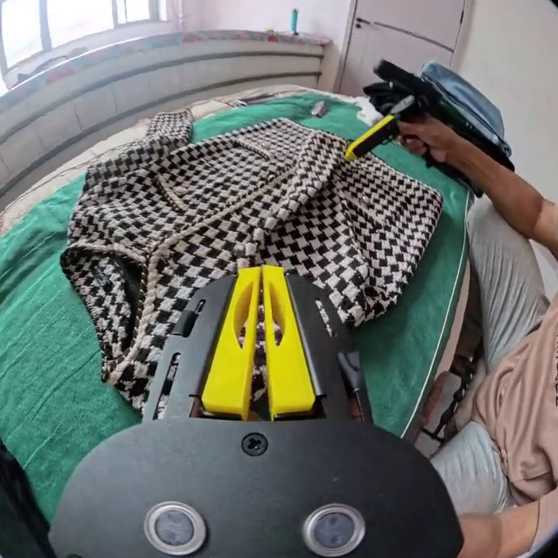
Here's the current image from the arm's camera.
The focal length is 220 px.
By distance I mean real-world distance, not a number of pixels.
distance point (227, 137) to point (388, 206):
37.9 cm
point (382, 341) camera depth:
25.1 cm
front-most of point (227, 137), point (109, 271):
point (109, 271)
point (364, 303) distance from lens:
23.8 cm
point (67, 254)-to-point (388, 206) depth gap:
15.4 cm
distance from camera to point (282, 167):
39.7 cm
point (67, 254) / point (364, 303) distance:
39.9 cm
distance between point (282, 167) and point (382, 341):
34.6 cm
